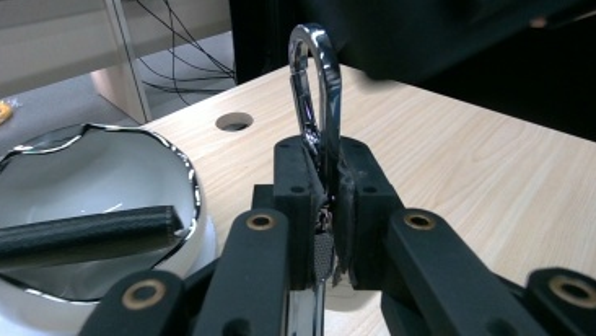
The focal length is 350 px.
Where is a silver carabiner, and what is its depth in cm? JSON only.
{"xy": [308, 36], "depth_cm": 8.7}
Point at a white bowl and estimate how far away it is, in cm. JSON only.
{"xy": [92, 168], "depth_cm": 23.5}
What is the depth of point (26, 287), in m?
0.173
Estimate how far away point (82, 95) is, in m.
2.065
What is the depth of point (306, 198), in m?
0.075
